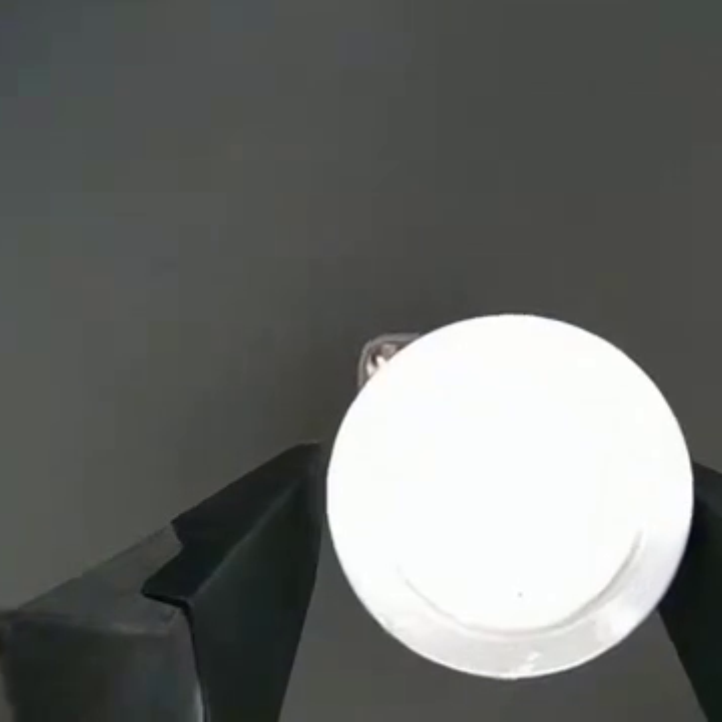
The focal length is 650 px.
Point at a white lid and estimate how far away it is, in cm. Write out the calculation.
Pixel: (512, 472)
Edges: (327, 496), (690, 496)
Apparent span = 690 - 327 = 363 px
True span: about 4.4 cm
Distance = focal length * true span / apparent span = 650 * 4.4 / 363 = 7.9 cm
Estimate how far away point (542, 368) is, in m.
0.081
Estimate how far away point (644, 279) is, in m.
0.191
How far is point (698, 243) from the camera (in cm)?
19.2
